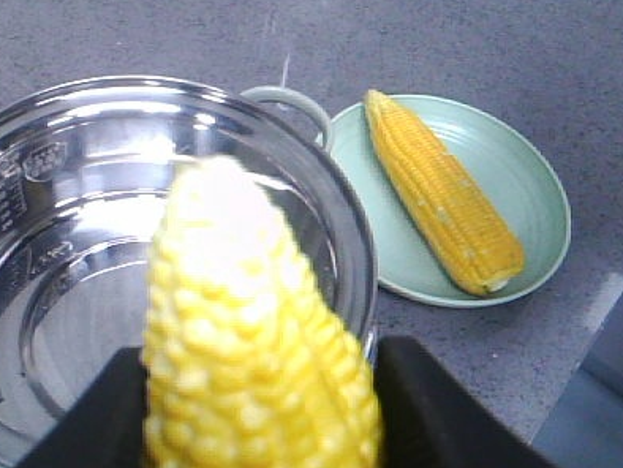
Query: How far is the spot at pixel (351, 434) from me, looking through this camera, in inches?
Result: 4.1 in.
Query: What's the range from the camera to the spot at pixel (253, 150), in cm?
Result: Roughly 45.5 cm.
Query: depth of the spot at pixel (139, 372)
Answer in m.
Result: The depth is 0.104 m.
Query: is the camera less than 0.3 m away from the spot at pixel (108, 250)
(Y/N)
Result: N.
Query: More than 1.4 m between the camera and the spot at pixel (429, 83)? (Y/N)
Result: N.
